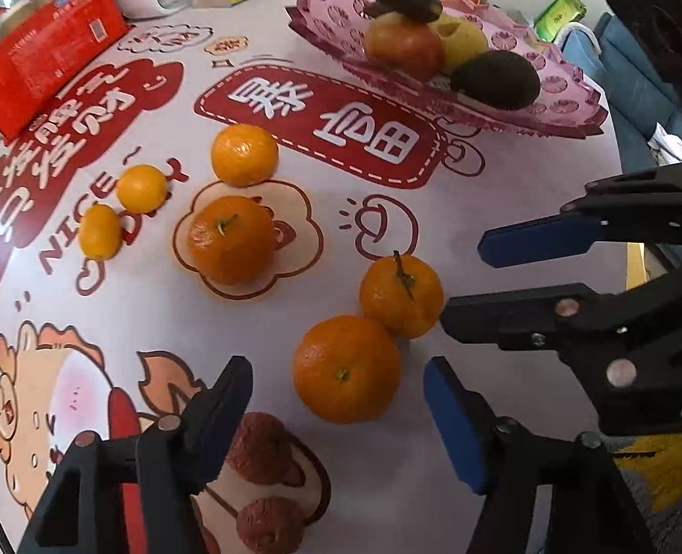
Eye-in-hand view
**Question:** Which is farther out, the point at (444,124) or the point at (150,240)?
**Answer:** point at (444,124)

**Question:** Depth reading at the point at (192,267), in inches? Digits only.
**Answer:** 6.4

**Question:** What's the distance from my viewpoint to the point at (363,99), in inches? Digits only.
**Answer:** 8.9

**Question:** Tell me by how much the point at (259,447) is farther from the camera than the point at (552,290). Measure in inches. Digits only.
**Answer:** 1.3

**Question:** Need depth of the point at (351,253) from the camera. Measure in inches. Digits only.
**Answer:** 6.7

